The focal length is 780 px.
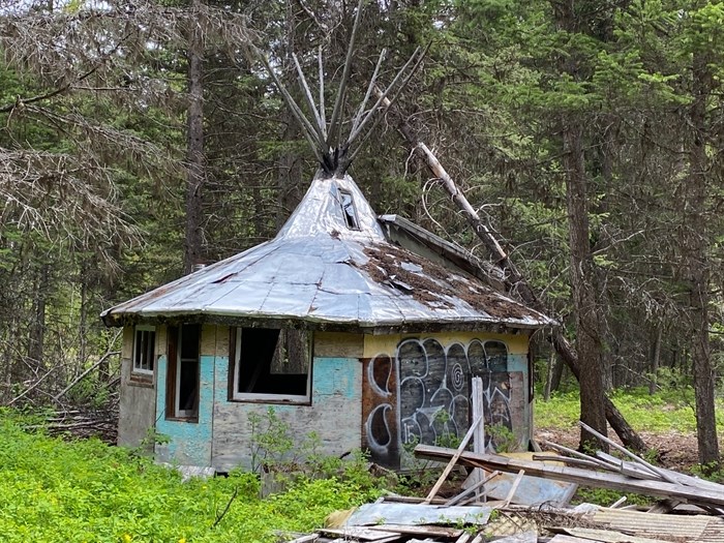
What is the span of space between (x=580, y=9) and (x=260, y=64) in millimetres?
7639

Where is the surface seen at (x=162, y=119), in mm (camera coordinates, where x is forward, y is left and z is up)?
(17562, 4479, 3420)

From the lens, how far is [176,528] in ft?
20.9

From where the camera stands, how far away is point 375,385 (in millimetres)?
10398

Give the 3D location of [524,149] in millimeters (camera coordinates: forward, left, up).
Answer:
(17312, -3612, 2706)

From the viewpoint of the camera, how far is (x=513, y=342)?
481 inches

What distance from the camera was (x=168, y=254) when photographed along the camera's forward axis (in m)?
21.1

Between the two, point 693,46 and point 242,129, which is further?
point 242,129

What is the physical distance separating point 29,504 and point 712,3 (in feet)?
32.9

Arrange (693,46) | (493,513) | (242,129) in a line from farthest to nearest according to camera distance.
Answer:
(242,129), (693,46), (493,513)

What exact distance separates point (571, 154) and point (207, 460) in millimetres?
7839

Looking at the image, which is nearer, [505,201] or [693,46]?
[693,46]

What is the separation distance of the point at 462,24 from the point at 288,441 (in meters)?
9.02

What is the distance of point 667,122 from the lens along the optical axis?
40.4ft

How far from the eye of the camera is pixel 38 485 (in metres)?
7.69

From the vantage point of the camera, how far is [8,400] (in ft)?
48.4

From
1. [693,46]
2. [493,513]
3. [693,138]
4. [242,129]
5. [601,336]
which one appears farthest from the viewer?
[242,129]

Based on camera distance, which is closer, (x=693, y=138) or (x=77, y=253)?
(x=693, y=138)

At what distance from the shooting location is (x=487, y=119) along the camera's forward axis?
15.6 metres

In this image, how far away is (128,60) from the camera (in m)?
12.6

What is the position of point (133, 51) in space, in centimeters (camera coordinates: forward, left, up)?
(1218, 356, 344)

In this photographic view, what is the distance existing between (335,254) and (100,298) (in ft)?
26.2

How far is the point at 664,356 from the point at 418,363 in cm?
2544
